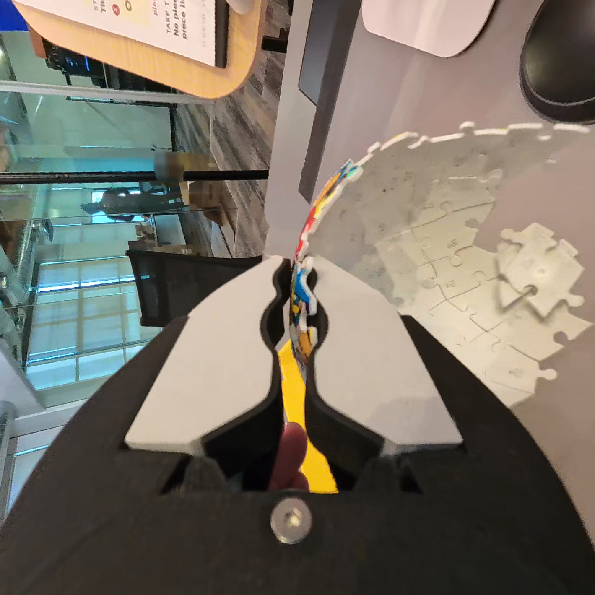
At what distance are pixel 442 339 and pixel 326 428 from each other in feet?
0.458

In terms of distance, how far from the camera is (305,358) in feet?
0.398

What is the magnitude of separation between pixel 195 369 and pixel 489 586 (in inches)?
2.44

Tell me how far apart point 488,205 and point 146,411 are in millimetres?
169

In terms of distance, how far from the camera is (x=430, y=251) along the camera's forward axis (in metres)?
0.187

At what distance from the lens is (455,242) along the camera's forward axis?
0.595 feet

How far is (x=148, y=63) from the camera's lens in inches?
10.39

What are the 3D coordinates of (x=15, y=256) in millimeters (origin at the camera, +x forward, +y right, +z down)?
(4726, -3973, -584)

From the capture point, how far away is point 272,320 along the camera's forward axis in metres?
0.099

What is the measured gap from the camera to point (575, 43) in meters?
0.182

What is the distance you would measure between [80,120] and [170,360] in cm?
622.2

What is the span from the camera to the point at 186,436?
0.065 metres

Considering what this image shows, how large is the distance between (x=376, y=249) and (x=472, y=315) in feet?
0.207

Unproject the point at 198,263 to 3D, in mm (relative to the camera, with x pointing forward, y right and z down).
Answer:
(1122, -327, -117)

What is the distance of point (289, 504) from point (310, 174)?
0.508 metres

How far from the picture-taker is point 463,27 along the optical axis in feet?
0.810

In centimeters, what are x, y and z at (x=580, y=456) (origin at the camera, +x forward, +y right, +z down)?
(22.8, 18.7, 10.5)

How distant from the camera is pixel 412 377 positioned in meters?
0.077
